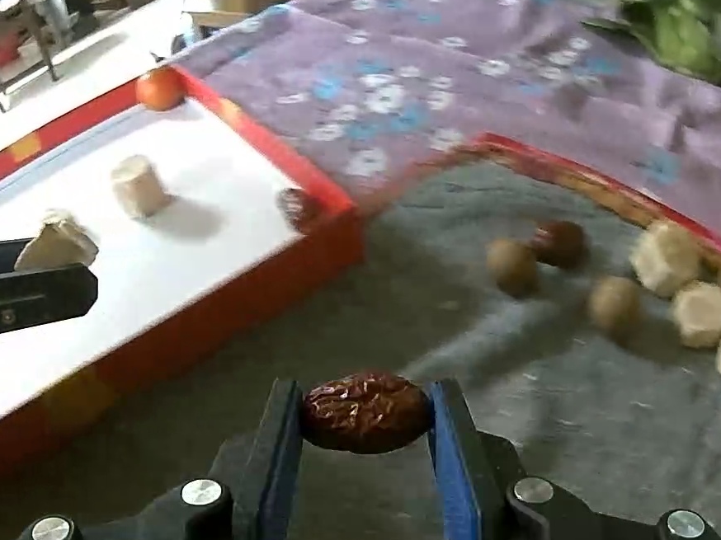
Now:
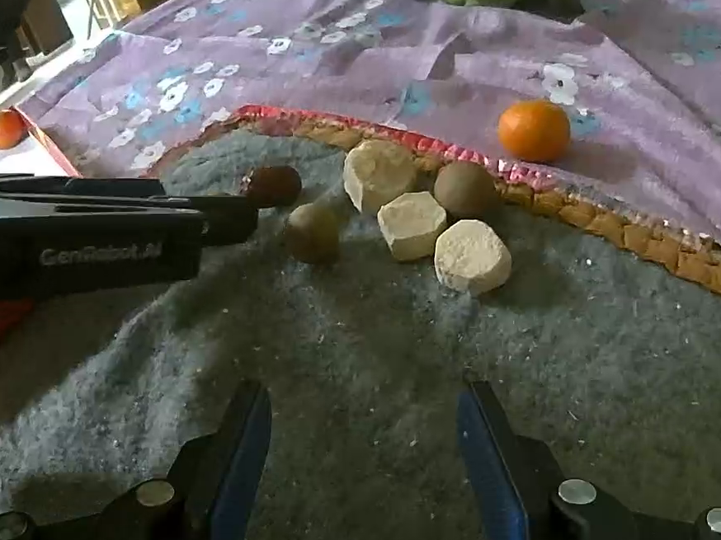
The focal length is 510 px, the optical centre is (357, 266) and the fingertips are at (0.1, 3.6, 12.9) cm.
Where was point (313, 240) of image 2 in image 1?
[617, 315]
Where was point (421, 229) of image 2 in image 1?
[716, 323]
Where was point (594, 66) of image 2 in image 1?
out of view
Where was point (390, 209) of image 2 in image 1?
[689, 298]
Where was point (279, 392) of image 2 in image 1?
[590, 468]
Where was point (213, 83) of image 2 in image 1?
[438, 95]
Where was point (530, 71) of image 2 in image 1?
out of view
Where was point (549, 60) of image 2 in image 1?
out of view
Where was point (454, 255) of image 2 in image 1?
out of view
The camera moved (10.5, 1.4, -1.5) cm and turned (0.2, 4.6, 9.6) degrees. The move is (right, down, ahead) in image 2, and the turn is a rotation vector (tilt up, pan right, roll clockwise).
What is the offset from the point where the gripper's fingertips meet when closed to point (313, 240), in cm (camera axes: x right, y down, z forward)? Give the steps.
Match in image 1: (617, 315)
Lens distortion: too large to triangulate
Depth ~ 19.4 cm
Right of the camera = (x - centre x) * depth / focal length = (313 - 357) * 19.4 / 510 = -1.7 cm
Down from the camera = (y - centre y) * depth / focal length = (240 - 266) * 19.4 / 510 = -1.0 cm
Offset = (right, down, depth) - fingertips = (-1.7, -1.0, 19.4) - (0.1, 3.6, 12.9) = (-1.8, -4.6, 6.5) cm
Between the fingers? no
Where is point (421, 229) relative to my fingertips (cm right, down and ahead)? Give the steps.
Match in image 1: (716, 323)
Lens distortion: too large to triangulate
Depth ~ 18.8 cm
Right of the camera = (x - centre x) * depth / focal length = (421 - 357) * 18.8 / 510 = 2.4 cm
Down from the camera = (y - centre y) * depth / focal length = (229 - 266) * 18.8 / 510 = -1.4 cm
Offset = (right, down, depth) - fingertips = (2.4, -1.4, 18.8) - (0.1, 3.6, 12.9) = (2.3, -5.0, 5.9) cm
Between the fingers? no
